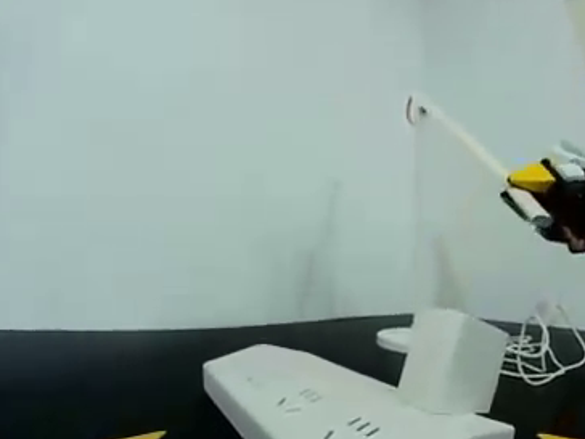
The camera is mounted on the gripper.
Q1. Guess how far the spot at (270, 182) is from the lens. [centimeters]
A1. ~67 centimeters

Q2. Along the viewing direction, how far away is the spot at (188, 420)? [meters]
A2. ~0.19 meters

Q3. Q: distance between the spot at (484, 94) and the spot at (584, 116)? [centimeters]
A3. ~29 centimeters

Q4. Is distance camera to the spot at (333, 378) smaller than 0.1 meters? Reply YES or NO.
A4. NO

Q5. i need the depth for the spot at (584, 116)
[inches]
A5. ~21 inches

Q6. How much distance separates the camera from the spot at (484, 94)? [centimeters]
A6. ~78 centimeters

